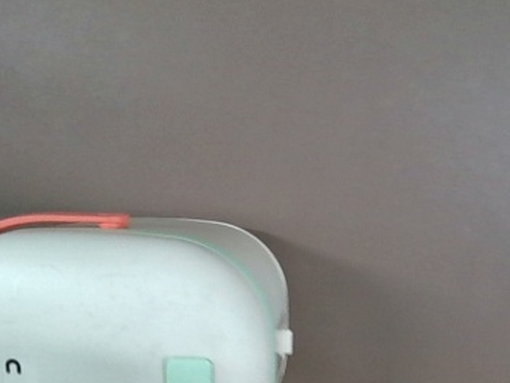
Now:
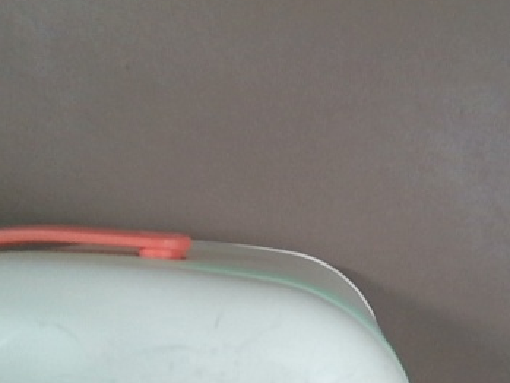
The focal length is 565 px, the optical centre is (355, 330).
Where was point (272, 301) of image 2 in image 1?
[167, 248]
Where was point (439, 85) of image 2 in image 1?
[319, 96]
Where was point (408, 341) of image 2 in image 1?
[314, 283]
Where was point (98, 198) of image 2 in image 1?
[86, 191]
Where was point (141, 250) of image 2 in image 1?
[99, 224]
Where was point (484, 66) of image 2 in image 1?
[351, 80]
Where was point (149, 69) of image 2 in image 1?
[114, 97]
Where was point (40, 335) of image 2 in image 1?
[41, 271]
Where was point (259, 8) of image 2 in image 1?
[187, 49]
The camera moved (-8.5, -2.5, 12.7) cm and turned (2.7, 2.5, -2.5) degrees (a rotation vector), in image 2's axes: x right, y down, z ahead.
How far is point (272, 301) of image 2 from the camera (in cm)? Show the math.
In image 1: (167, 248)
Lens distortion: small
Corrected for the turn = (167, 248) rotated by (-2.7, -2.5, 2.5) degrees = (144, 265)
Shift in x = 144 - 272 = -128 px
Pixels from centre = 144 - 355 = -211 px
Depth = (focal length · move right - pixels from centre · move ahead) / shift = (565 · (-8.5) - (-211) · 12.7) / (-128) = (-4802.5 - (-2679.7)) / (-128) = -2122.8 / (-128) = 16.6 cm
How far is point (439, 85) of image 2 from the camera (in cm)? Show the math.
In image 1: (319, 96)
Lens distortion: small
Corrected for the turn = (319, 96) rotated by (-2.7, -2.5, 2.5) degrees = (305, 124)
Shift in x = 305 - 439 = -134 px
Pixels from centre = 305 - 355 = -50 px
Depth = (focal length · move right - pixels from centre · move ahead) / shift = (565 · (-8.5) - (-50) · 12.7) / (-134) = (-4802.5 - (-635)) / (-134) = -4167.5 / (-134) = 31.1 cm
